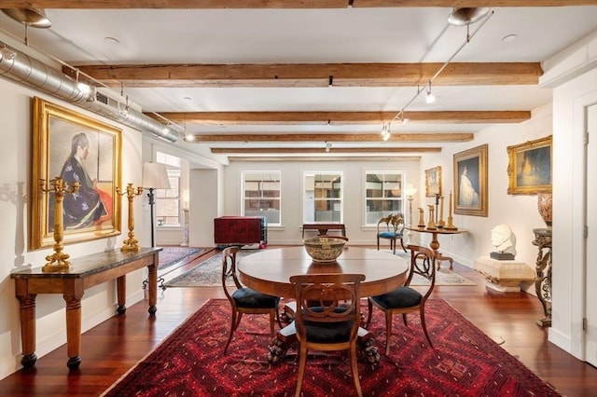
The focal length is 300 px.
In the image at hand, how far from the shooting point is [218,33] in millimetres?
2191

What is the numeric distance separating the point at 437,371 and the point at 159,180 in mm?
3547

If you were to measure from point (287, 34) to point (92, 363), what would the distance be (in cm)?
298

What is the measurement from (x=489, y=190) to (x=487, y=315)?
99.4 inches

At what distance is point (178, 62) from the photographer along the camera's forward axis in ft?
8.94

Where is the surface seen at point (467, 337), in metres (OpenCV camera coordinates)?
(1.57, 1.29, 2.74)

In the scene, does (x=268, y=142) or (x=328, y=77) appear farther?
(x=268, y=142)

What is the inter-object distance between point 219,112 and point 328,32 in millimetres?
2507

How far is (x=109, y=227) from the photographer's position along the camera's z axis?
3307mm

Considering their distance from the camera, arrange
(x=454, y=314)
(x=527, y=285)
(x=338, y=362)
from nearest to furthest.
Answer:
(x=338, y=362) → (x=454, y=314) → (x=527, y=285)

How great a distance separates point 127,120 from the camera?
3281 millimetres

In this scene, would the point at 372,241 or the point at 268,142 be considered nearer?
the point at 268,142

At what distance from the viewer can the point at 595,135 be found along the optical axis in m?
2.31

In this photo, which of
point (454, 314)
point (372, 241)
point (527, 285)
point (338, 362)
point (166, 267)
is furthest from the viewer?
point (372, 241)

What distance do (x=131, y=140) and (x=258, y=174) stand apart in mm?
4847

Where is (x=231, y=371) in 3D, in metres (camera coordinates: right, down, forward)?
(-0.51, 1.31, 2.24)

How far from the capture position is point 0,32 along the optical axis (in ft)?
6.99

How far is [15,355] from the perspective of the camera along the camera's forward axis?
2.24m

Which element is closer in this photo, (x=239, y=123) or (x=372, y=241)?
(x=239, y=123)

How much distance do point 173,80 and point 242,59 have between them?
0.70 metres

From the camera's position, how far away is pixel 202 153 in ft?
21.7

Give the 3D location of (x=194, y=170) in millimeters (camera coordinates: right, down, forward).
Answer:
(-2707, -741, 7699)

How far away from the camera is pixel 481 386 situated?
6.73ft
